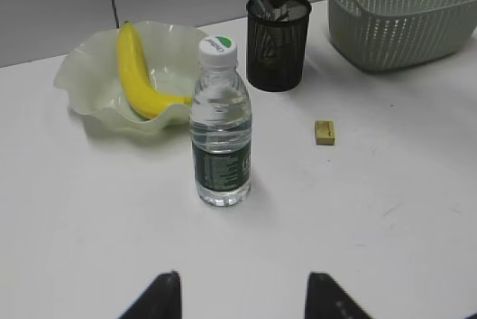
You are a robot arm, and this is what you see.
What's the holder at 277,43's width? 3.0 inches
Tell me the width of the bottle at 221,134 in the real world. 2.2 inches
I'd like the distance from the camera to the holder at 277,43. 21.6 inches
need distance the holder at 277,43 to the plate at 92,79 9.6 inches
Where along the depth axis is the bottle at 221,134, counting from the camera? 15.1 inches
